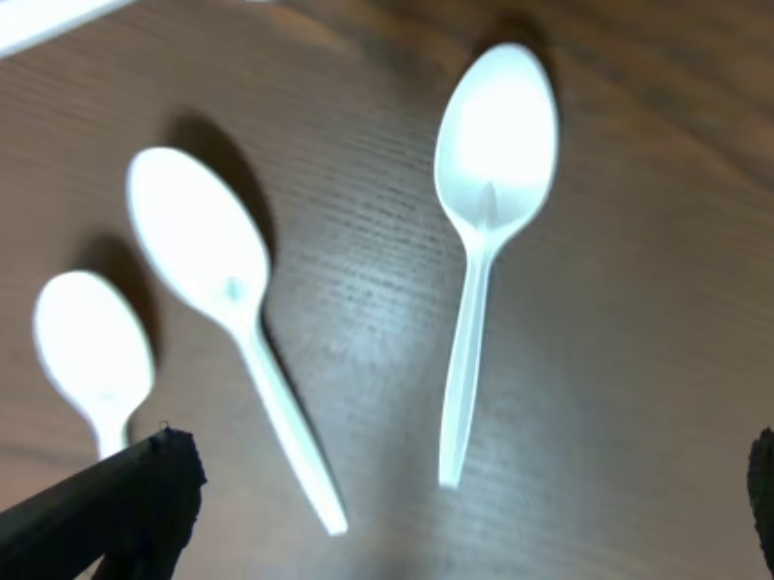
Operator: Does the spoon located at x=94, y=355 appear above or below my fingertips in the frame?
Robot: Above.
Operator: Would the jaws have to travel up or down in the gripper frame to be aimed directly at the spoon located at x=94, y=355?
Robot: Down.
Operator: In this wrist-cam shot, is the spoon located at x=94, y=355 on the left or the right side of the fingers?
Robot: Left.
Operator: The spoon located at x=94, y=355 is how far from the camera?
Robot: Around 21cm.
